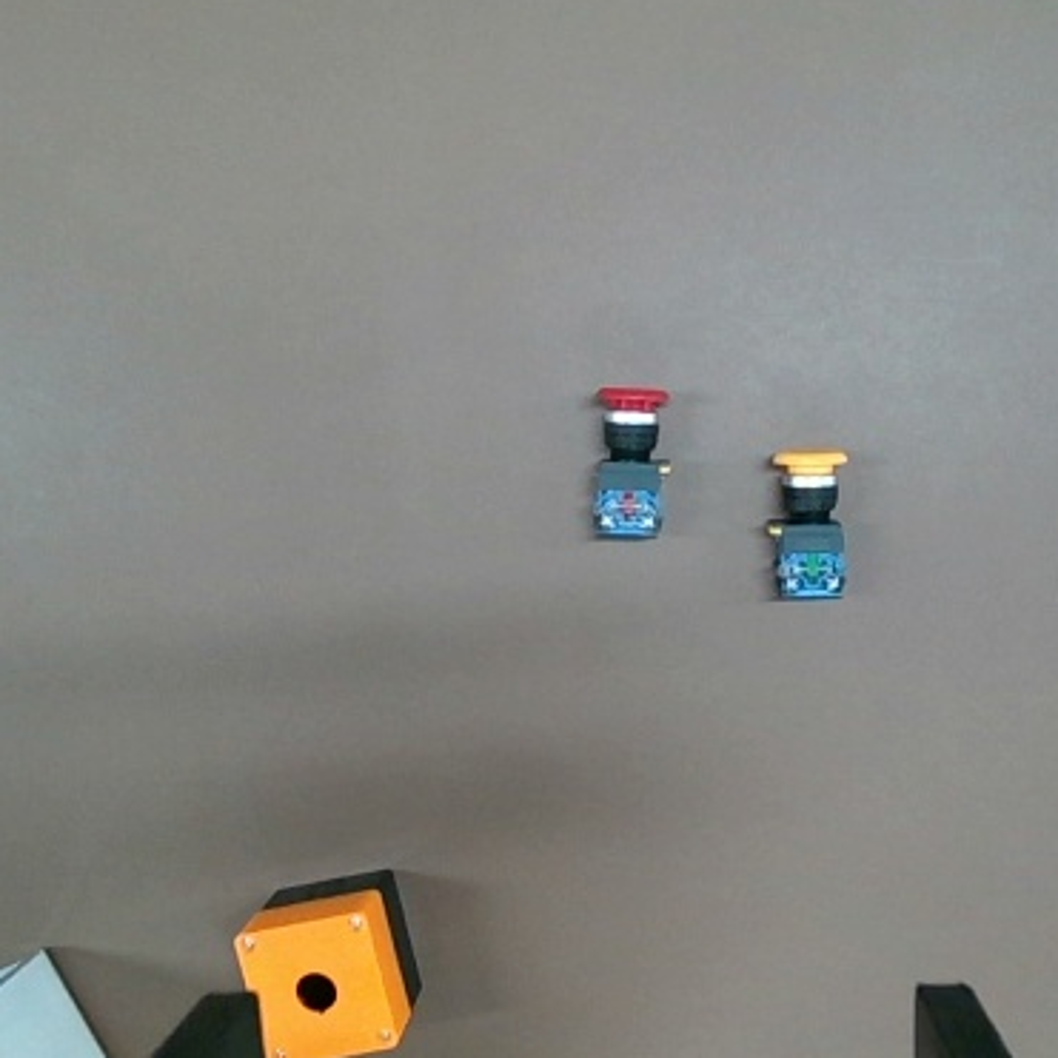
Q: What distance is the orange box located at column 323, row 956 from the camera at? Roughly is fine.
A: 58 centimetres
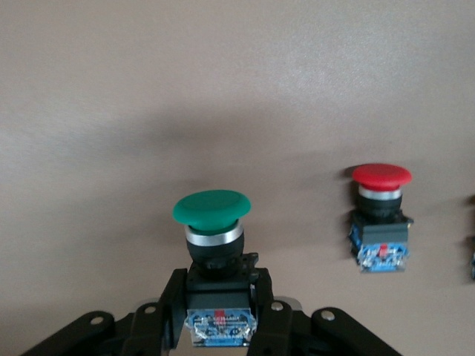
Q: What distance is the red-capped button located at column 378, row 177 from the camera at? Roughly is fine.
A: 20 centimetres
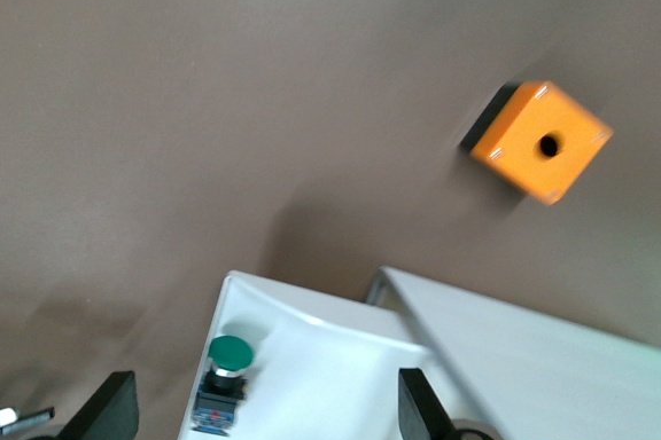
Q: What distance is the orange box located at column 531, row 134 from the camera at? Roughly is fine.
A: 36 centimetres
